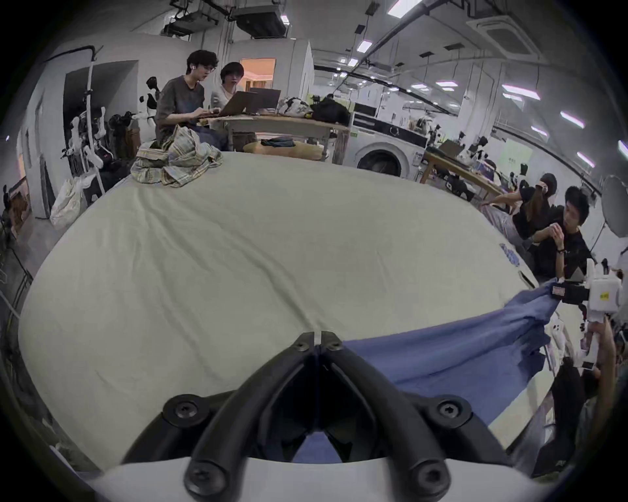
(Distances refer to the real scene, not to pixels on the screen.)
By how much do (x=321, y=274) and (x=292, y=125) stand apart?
1.16 meters

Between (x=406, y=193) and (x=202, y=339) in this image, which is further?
(x=406, y=193)

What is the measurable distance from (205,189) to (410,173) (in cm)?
136.6

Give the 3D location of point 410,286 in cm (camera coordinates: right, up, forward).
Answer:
(18.4, -6.7, 32.3)

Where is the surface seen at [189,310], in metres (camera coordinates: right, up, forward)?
(-0.175, -0.084, 0.216)

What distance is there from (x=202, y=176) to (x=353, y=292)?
59.1 cm

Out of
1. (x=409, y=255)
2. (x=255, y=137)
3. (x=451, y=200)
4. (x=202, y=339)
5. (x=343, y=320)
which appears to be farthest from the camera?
(x=255, y=137)

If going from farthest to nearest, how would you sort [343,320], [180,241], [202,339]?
[180,241]
[343,320]
[202,339]

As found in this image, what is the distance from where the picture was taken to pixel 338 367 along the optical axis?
0.240ft

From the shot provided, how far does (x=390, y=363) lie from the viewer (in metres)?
0.16

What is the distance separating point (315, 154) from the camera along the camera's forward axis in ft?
4.70

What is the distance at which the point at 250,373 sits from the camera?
0.589ft

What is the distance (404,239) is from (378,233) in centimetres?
7.4

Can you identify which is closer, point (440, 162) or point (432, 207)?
point (432, 207)

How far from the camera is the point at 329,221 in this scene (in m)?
0.44

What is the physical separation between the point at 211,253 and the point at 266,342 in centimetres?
18.6

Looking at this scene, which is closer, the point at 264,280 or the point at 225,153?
the point at 264,280

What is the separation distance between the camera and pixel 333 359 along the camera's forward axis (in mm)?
79

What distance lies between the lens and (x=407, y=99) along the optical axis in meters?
5.14

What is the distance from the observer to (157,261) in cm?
25.7

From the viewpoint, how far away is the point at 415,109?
531.1 centimetres

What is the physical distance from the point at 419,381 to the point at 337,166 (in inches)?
34.98

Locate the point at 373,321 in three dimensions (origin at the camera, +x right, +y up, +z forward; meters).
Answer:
(0.089, -0.105, 0.258)
